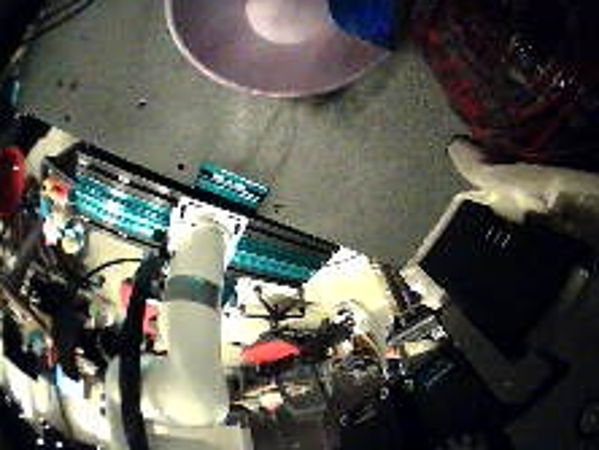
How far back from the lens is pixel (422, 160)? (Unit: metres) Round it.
0.26 metres.
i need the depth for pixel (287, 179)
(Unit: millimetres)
271 millimetres.
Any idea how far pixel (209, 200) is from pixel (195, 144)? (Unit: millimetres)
179 millimetres.
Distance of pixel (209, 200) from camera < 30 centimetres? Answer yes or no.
No.
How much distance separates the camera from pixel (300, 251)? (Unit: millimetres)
508 millimetres.
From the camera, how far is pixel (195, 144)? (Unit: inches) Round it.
9 inches.
